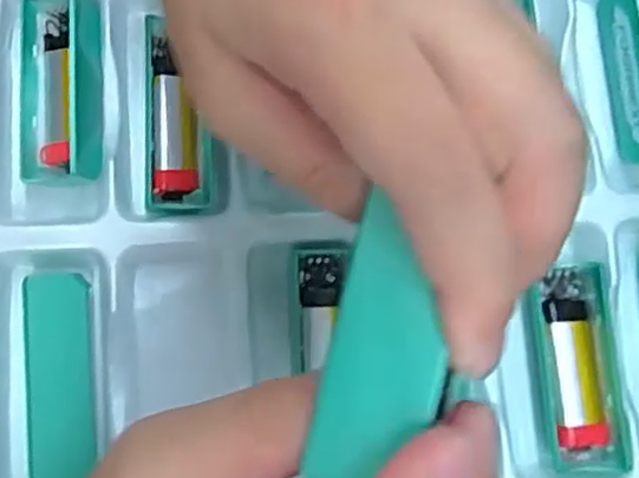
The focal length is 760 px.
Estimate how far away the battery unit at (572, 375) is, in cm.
30.2
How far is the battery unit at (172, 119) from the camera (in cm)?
31.2
